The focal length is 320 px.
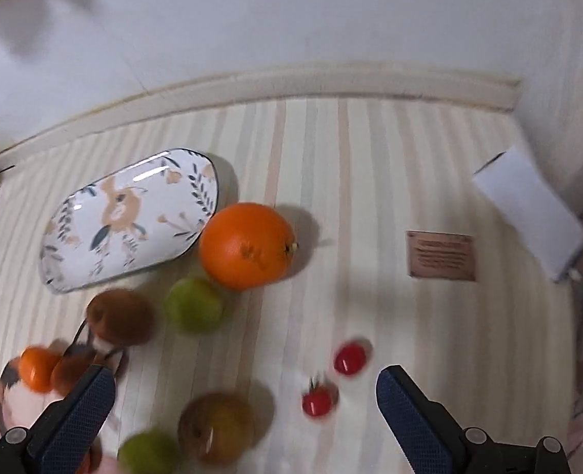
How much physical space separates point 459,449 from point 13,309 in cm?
55.5

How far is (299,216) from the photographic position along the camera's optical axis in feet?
1.089

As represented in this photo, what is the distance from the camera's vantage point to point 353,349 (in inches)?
9.88

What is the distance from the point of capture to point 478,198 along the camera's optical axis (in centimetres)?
31.2

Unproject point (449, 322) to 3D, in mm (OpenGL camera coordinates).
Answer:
(150, -73, -262)

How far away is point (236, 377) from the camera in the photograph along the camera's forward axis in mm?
267

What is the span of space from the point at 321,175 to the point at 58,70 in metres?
0.428

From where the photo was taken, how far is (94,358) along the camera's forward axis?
292mm

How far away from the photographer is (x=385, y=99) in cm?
39.2

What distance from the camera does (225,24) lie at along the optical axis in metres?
0.320

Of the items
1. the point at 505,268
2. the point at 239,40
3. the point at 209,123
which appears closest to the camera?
the point at 505,268

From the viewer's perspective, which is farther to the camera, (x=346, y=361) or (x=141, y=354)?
(x=141, y=354)

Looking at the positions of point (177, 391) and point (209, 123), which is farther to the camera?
point (209, 123)

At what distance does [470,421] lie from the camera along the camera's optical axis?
21.8cm

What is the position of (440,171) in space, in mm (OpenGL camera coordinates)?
(173, 79, -333)

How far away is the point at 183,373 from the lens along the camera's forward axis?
0.901 feet

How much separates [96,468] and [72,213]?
1.131ft

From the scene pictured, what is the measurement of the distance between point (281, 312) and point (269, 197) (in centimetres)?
12.8

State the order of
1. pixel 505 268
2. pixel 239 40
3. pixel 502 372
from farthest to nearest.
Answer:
pixel 239 40, pixel 505 268, pixel 502 372

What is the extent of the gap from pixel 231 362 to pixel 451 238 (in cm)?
25.0

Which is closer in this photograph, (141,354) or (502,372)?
(502,372)

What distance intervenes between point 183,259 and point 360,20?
1.143 ft

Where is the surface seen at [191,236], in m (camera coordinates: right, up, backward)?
(-0.105, 0.001, -0.322)
